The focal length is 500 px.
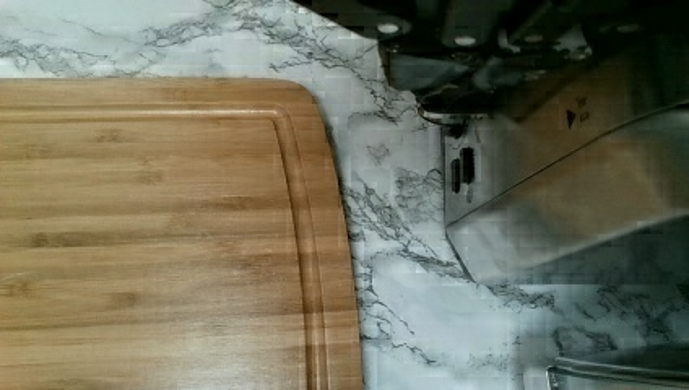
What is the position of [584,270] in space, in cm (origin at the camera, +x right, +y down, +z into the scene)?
(12.8, 4.4, 27.7)

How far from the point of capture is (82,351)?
22.5cm

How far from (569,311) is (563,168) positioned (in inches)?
6.02

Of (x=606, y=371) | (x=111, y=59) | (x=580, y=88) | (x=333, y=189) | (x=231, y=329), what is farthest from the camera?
(x=111, y=59)

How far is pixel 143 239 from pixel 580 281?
229mm

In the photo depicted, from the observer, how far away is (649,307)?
0.904ft

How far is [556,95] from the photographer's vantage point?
0.148 meters

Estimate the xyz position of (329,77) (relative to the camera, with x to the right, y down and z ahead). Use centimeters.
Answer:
(-1.3, -6.6, 29.1)

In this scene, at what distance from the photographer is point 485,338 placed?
262 millimetres

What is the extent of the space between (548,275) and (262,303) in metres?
0.154

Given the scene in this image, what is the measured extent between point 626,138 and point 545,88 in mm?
36

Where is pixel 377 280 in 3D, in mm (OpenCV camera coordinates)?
(14, 48, 265)

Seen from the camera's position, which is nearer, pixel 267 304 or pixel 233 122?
pixel 267 304

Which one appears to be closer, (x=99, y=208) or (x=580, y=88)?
(x=580, y=88)

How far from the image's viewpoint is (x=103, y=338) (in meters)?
0.227

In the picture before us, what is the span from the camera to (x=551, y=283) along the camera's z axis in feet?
0.896

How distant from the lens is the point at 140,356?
0.227 meters

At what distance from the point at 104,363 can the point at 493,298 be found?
19.2 cm

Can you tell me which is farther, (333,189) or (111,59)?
(111,59)

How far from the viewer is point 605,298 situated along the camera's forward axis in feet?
0.900

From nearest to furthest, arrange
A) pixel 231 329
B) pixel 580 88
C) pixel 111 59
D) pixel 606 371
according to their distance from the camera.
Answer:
1. pixel 580 88
2. pixel 606 371
3. pixel 231 329
4. pixel 111 59

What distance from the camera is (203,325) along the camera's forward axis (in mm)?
233
